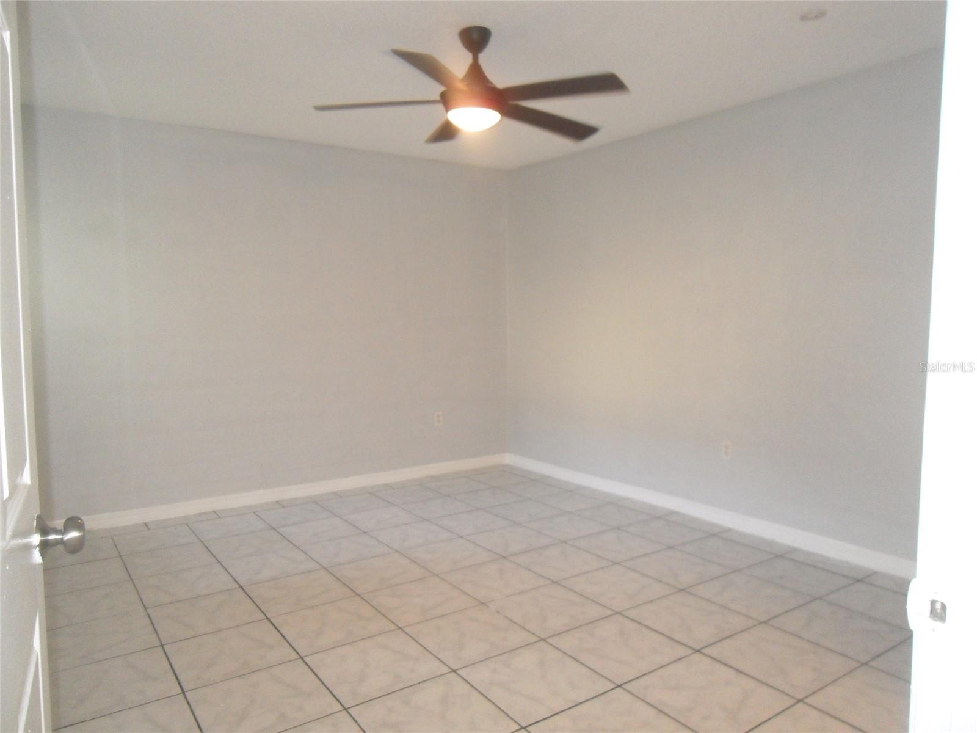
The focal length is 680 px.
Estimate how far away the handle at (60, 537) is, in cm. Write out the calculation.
Endpoints: (35, 531), (86, 531)
Physical size: about 7.4 cm
Size in pixels = 86 - 35 = 51 px
Distance = focal length * physical size / size in pixels = 680 * 7.4 / 51 = 98.7 cm
